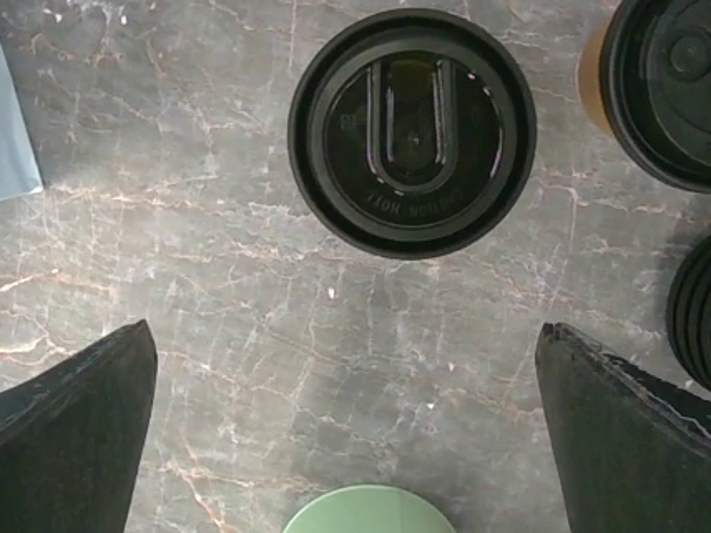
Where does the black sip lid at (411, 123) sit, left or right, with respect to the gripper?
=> Right
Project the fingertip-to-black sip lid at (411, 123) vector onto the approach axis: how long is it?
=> 4.3 in
